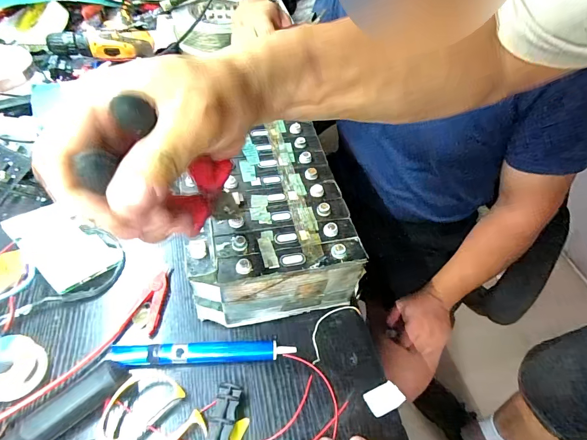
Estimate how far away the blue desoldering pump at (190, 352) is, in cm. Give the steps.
Opposite edges: (106, 357), (297, 349)
Physical span: about 20.2 cm
Apparent span = sqrt((297 - 106)^2 + (357 - 349)^2) = 191 px
Focal length: about 350 px
Depth = focal length * physical span / apparent span = 350 * 20.2 / 191 = 37.0 cm
